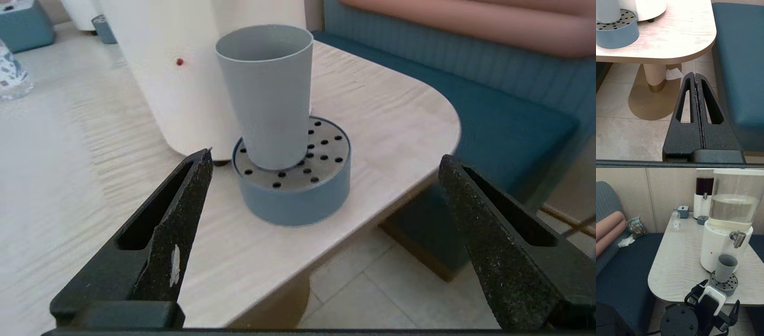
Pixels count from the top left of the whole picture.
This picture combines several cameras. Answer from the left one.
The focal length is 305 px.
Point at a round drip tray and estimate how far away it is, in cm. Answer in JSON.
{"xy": [298, 199], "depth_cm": 27.5}
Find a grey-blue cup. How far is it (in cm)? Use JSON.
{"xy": [272, 102], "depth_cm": 23.7}
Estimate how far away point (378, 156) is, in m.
0.365
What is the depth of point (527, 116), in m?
0.846
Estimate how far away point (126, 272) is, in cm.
7.3
